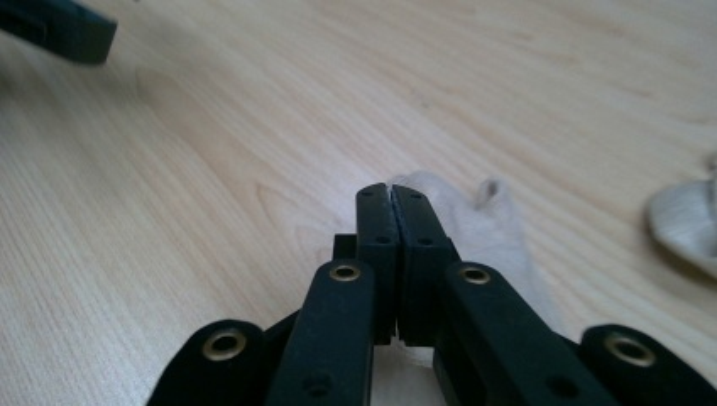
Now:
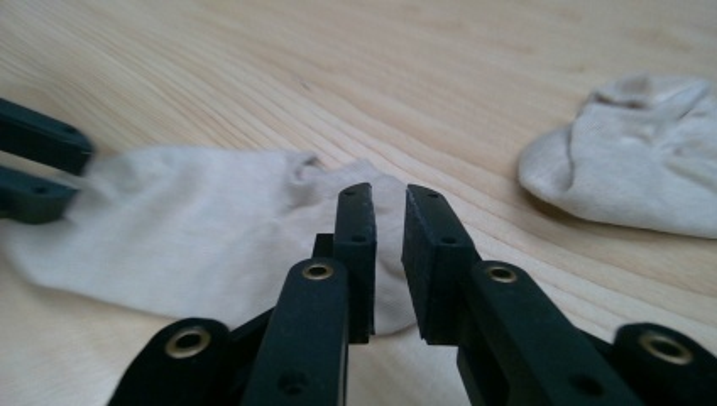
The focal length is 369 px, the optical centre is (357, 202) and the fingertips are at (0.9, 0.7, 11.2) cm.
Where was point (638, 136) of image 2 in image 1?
out of view
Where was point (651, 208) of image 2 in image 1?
out of view
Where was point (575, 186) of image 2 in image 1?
out of view
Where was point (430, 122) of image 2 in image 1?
[551, 158]
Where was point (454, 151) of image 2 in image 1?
[577, 192]
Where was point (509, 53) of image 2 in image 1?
[626, 95]
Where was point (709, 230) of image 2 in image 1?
out of view
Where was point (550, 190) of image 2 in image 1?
[694, 249]
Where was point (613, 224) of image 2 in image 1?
out of view
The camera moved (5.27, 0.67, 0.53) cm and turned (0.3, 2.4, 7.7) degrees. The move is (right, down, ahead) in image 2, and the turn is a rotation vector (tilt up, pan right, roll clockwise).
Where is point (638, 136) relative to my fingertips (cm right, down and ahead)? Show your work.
Match in image 1: out of view, so can't triangulate
Estimated depth ~ 16.1 cm
Right of the camera = (x - centre x) * depth / focal length = (638 - 357) * 16.1 / 369 = 12.3 cm
Down from the camera = (y - centre y) * depth / focal length = (136 - 202) * 16.1 / 369 = -2.9 cm
Offset = (right, down, depth) - fingertips = (12.3, -2.9, 16.1) - (0.9, 0.7, 11.2) = (11.4, -3.6, 4.9) cm
Between the fingers? no
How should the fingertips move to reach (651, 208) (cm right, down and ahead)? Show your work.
Match in image 1: out of view, so can't triangulate
Estimated depth ~ 14.0 cm
Right of the camera = (x - centre x) * depth / focal length = (651 - 357) * 14.0 / 369 = 11.2 cm
Down from the camera = (y - centre y) * depth / focal length = (208 - 202) * 14.0 / 369 = 0.2 cm
Offset = (right, down, depth) - fingertips = (11.2, 0.2, 14.0) - (0.9, 0.7, 11.2) = (10.3, -0.5, 2.8) cm
Between the fingers? no
